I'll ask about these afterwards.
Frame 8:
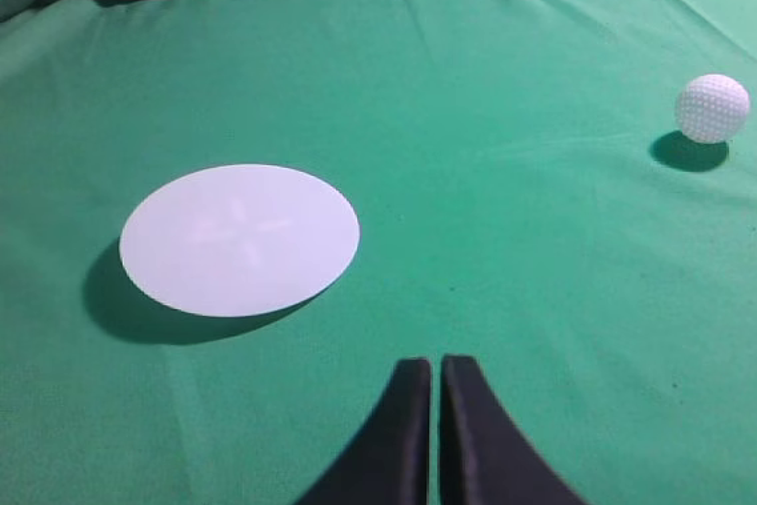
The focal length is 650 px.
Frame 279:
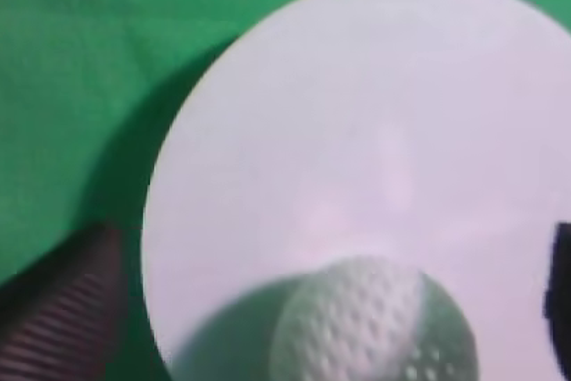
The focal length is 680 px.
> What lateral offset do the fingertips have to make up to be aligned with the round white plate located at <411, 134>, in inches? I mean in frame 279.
0.7 in right, approximately.
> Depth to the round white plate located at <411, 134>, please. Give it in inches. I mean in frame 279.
It's roughly 6.6 in from the lens.
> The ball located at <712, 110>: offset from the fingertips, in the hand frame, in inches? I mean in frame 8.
The move is 6.2 in right, 0.2 in up and 10.7 in forward.
